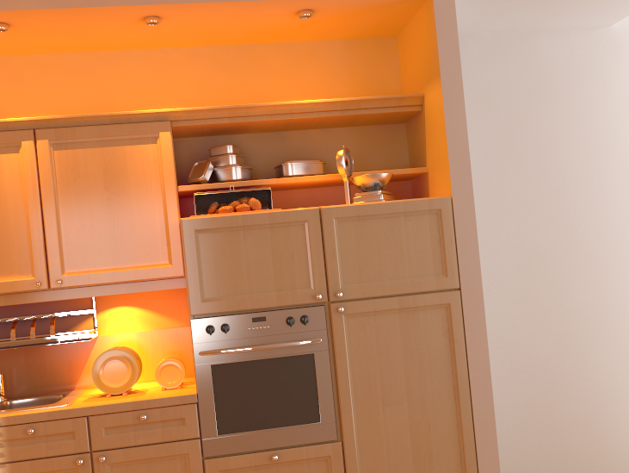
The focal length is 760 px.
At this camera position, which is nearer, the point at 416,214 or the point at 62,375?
the point at 416,214

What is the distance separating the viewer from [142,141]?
11.4 ft

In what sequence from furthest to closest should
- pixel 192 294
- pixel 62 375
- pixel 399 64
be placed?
pixel 399 64 → pixel 62 375 → pixel 192 294

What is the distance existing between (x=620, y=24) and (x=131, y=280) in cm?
297

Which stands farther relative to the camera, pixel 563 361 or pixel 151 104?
pixel 563 361

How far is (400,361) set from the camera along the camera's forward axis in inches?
131

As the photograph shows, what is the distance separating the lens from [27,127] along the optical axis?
3415 millimetres

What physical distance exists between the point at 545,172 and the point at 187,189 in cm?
193

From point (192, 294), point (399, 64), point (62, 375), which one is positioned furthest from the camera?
point (399, 64)

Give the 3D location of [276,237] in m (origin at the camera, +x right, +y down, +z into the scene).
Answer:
(-0.16, 0.00, 3.28)

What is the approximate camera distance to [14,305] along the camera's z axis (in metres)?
3.66

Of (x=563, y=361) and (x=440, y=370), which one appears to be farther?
(x=563, y=361)

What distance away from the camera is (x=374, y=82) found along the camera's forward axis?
401cm

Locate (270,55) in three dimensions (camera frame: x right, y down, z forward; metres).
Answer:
(-0.22, -0.92, 3.93)

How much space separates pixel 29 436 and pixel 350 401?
134cm

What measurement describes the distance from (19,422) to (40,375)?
61cm

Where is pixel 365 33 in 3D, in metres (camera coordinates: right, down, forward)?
(0.26, -1.03, 3.93)

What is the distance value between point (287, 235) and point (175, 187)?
23.5 inches

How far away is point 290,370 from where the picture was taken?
325 cm

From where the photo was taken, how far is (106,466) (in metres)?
3.10

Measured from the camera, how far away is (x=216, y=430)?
3.19 metres

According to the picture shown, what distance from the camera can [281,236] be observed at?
3290 mm

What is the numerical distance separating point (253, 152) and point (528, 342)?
177cm
